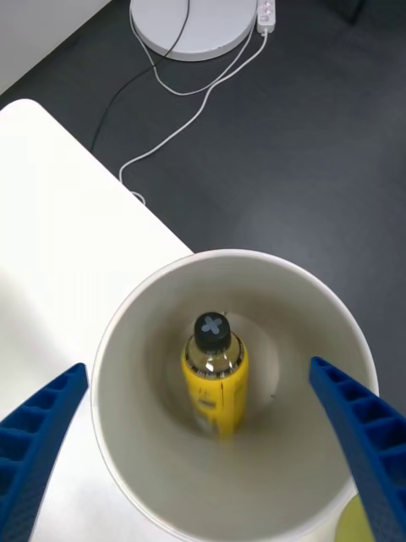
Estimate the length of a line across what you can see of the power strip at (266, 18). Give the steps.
Real size ≈ 8.1 cm
Opposite edges: (256, 18), (275, 18)
Size in pixels = 275 - 256 = 19 px
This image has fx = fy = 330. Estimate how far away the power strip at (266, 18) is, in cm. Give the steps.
Depth = focal length * real size / size in pixels = 330 * 8.1 / 19 = 140.7 cm
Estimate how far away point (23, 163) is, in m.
0.547
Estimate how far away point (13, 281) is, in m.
0.505
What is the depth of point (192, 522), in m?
0.230
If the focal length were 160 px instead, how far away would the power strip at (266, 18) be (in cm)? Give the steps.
Depth = focal length * real size / size in pixels = 160 * 8.1 / 19 = 68.2 cm
